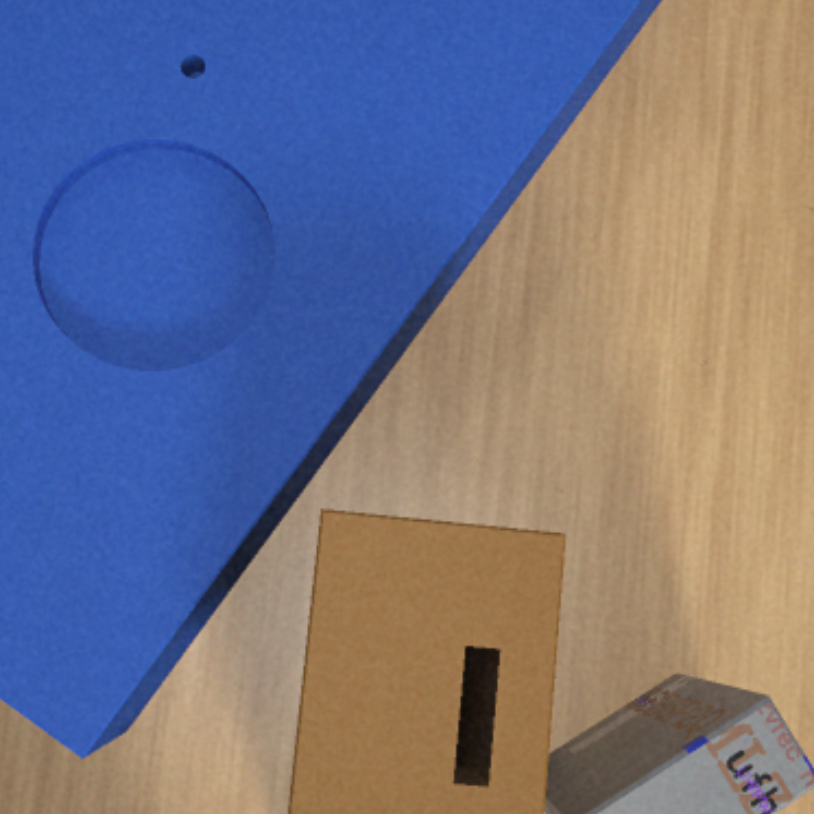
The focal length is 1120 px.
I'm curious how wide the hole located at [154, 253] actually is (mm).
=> Approximately 46 millimeters
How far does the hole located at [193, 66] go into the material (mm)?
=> Approximately 7 millimeters
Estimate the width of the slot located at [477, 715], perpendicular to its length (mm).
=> Approximately 6 millimeters
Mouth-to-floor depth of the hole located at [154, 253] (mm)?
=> Approximately 5 millimeters
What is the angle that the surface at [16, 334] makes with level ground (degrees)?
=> Approximately 0 degrees
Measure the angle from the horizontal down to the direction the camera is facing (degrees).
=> Approximately 80 degrees
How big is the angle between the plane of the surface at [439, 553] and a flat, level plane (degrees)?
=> Approximately 0 degrees
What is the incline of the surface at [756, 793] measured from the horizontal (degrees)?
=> Approximately 0 degrees
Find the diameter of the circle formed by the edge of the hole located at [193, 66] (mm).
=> Approximately 5 millimeters
